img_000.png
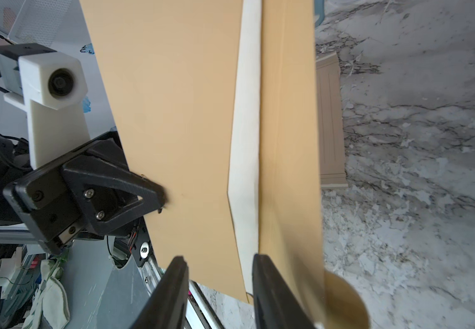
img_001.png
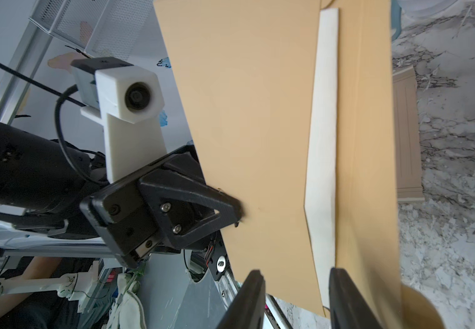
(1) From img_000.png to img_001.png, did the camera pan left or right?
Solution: left
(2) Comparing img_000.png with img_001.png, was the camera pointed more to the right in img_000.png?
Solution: yes
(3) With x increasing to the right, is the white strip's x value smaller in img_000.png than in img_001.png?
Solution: yes
